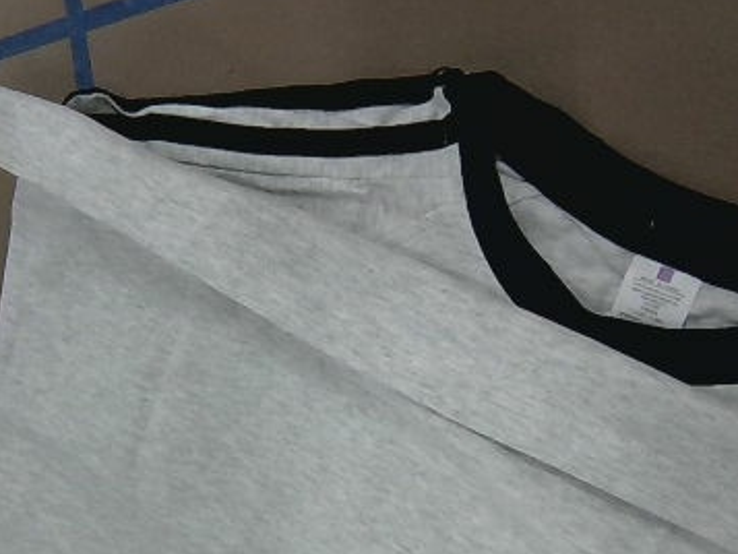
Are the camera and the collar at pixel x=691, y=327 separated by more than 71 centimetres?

no

